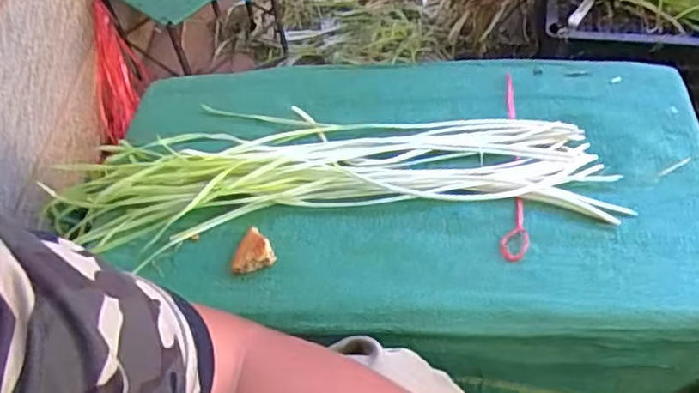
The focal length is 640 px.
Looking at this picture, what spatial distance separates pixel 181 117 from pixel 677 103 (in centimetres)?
57.8

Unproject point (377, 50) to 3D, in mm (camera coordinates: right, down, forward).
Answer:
(54, -285, 1236)

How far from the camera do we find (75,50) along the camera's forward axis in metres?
1.08

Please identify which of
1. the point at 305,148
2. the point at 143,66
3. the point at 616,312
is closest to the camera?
the point at 616,312

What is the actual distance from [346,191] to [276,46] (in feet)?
2.35

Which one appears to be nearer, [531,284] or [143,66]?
[531,284]

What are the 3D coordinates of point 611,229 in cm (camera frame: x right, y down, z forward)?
(25.7, 3.2, 62.2)

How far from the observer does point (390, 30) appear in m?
1.26

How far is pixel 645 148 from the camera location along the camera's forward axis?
677mm

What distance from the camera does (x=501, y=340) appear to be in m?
0.59

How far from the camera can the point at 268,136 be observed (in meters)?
0.73

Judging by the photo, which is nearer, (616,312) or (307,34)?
(616,312)

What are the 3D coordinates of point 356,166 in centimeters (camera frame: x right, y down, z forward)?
(0.8, -3.3, 68.2)

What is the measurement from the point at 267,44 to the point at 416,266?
32.08 inches

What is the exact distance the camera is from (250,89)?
2.660 ft

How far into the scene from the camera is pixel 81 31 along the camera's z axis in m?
1.10

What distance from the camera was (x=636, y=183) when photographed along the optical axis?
0.65 m

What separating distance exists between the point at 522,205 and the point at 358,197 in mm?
168

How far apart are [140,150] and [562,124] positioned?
0.48m

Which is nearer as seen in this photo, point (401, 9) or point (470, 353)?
point (470, 353)

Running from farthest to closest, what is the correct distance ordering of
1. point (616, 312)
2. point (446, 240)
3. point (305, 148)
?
point (305, 148) > point (446, 240) > point (616, 312)

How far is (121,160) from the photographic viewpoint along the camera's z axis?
741mm
